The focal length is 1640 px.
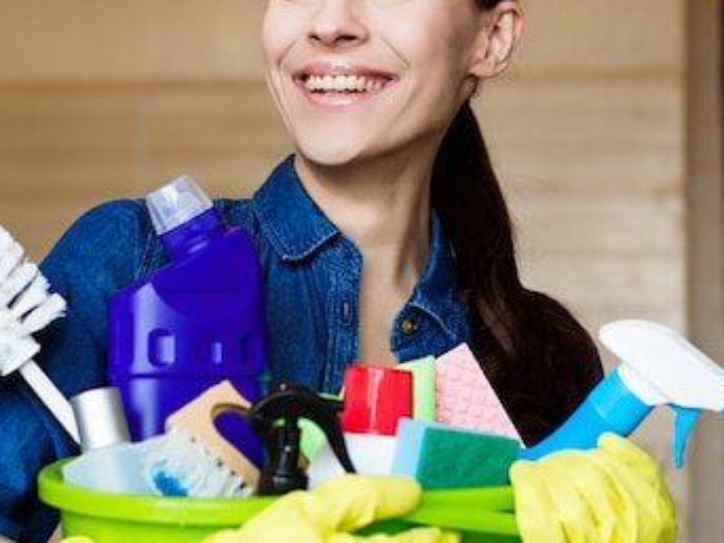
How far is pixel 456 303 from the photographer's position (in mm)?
1100

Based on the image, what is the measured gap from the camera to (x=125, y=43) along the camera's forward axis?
2557 mm

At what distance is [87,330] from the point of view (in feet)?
2.90

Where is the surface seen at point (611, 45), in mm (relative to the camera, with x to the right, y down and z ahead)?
(374, -339, 2441)

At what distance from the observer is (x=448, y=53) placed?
3.33ft

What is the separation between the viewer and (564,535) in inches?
27.3

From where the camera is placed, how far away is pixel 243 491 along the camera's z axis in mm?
738

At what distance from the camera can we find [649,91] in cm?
243

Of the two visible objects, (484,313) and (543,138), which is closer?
(484,313)

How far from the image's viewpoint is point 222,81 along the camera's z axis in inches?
99.5

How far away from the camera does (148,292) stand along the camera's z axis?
0.79m

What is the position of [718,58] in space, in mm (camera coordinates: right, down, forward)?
(617, -369, 2803)

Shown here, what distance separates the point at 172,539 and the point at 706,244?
2328mm

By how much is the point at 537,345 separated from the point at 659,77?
140 centimetres

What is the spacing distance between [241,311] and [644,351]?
20cm

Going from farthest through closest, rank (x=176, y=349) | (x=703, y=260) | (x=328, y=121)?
(x=703, y=260), (x=328, y=121), (x=176, y=349)

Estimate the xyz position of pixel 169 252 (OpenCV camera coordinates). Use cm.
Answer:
(-10, -1, 86)

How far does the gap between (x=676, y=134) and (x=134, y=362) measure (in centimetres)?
174

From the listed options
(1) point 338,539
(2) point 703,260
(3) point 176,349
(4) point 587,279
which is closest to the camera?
(1) point 338,539

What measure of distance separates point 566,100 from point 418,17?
1.49 m

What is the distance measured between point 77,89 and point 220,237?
177cm

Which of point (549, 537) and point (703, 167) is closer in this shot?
point (549, 537)

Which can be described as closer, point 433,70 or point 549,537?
point 549,537
